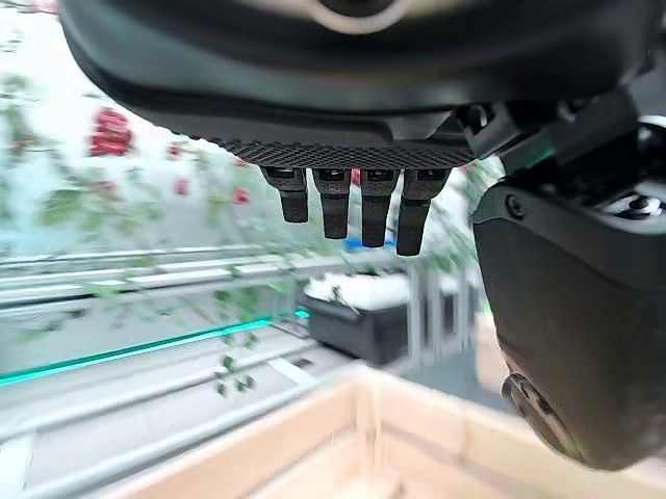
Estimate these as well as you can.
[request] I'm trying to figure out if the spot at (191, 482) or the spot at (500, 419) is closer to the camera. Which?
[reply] spot at (191, 482)
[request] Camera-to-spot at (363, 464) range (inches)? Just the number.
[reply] 13.3
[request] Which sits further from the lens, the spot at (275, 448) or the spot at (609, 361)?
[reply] spot at (275, 448)
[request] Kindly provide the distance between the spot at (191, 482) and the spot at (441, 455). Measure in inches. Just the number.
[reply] 9.4
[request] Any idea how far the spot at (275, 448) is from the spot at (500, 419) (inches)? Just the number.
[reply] 8.5
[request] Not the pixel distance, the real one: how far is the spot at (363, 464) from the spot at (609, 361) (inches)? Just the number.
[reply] 13.5
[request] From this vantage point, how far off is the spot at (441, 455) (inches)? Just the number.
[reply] 13.0
